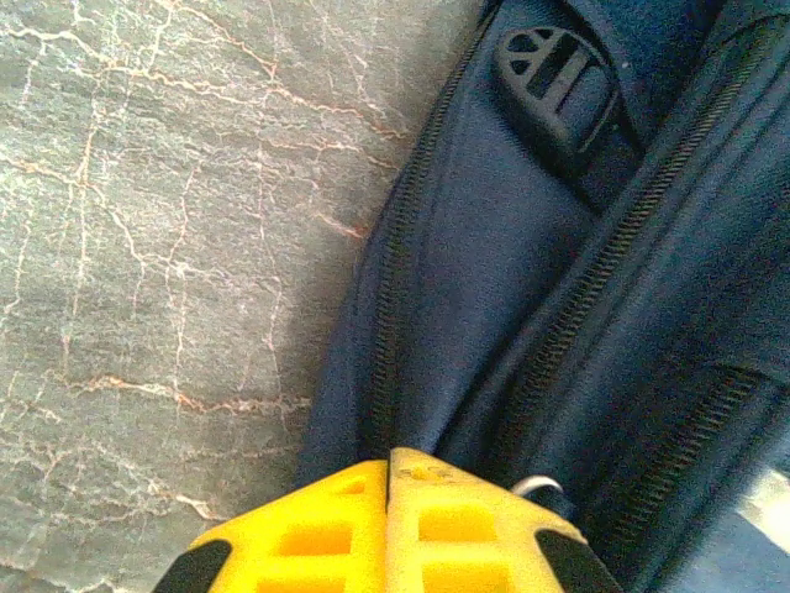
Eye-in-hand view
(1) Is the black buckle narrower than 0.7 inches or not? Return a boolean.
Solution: False
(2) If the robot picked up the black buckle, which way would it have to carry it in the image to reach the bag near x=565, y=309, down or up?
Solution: Down
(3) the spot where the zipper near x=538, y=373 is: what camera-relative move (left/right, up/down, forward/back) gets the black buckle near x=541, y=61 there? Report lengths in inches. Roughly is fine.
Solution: Left 0 inches, down 3 inches, back 1 inch
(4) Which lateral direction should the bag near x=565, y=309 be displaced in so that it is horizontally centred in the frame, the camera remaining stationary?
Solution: Left
